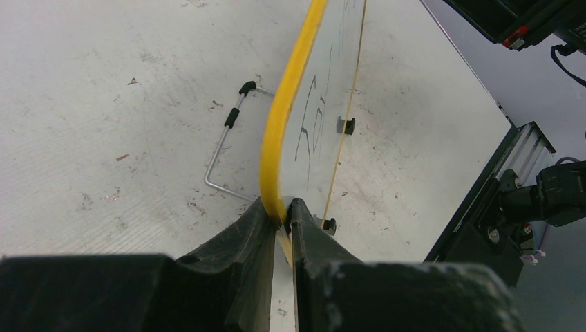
Question: Tell me the distance between the camera and point x=291, y=150. Use inches.
Answer: 5

Question: Quick one: depth of point x=80, y=124? Use inches.
Answer: 12

Question: Point x=240, y=140 to point x=347, y=162, how far? Use inches.
Answer: 6

